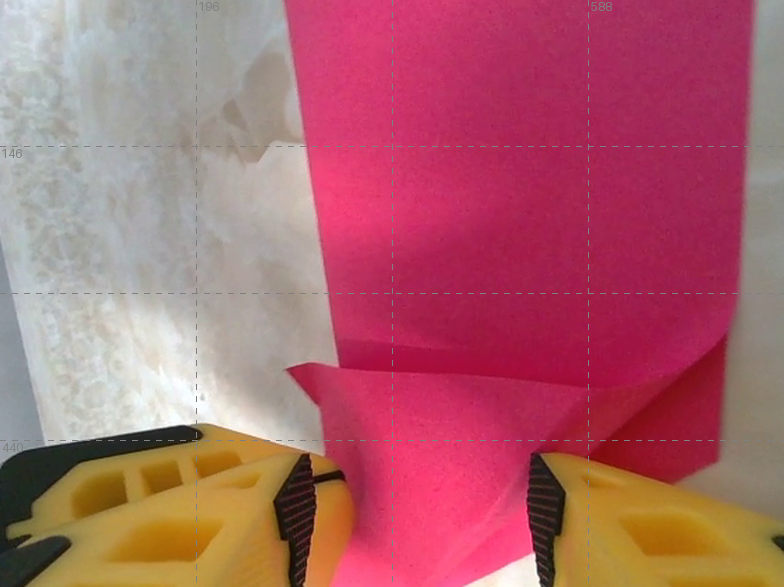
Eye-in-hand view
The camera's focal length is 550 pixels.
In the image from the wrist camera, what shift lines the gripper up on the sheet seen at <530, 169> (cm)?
Right: 1.9 cm; up: 4.7 cm.
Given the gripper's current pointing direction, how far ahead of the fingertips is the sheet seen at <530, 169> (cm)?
Approximately 2.6 cm.
